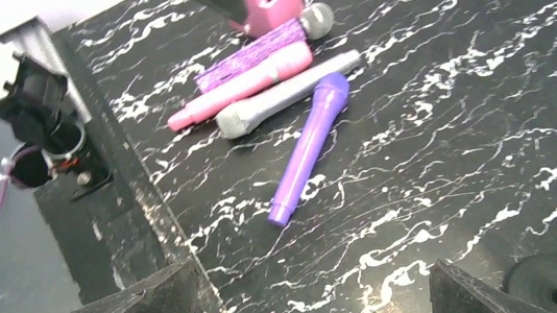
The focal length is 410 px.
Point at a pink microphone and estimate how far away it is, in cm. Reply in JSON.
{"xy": [290, 59], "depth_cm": 60.5}
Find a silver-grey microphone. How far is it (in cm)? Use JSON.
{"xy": [242, 117], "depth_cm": 56.7}
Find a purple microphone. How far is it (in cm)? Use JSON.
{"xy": [332, 91], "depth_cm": 56.4}
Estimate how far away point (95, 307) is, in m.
0.097
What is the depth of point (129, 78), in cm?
67.5
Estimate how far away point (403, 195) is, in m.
0.542
